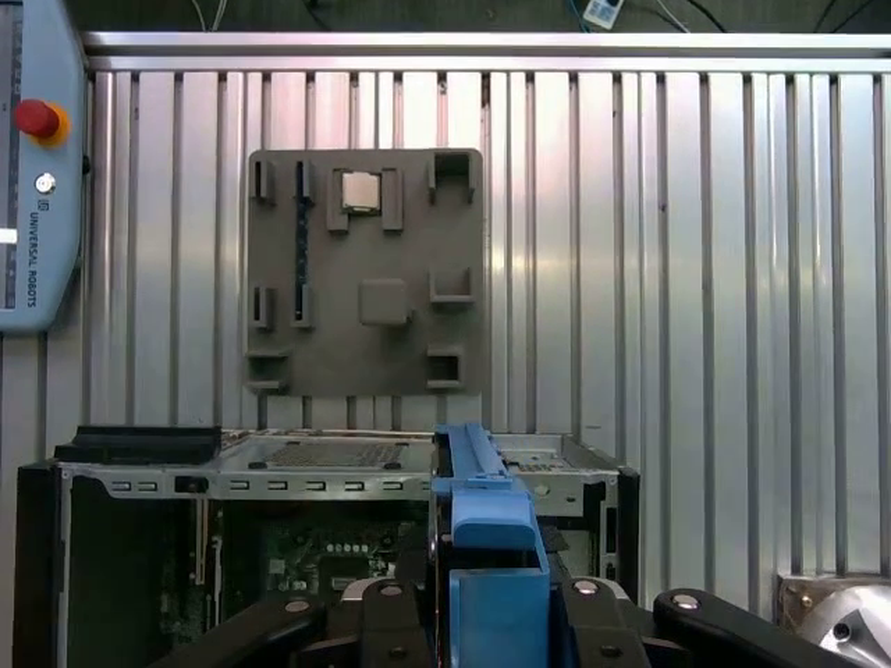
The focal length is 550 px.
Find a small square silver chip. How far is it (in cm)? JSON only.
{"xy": [359, 191], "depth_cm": 47.9}
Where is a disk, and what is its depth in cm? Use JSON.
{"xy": [490, 550], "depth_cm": 12.6}
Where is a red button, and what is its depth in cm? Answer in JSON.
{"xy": [38, 118], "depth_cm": 44.4}
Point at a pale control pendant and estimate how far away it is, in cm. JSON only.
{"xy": [35, 208], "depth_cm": 46.1}
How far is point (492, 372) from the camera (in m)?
0.494
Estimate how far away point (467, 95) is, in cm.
50.1
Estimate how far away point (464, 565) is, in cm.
12.5
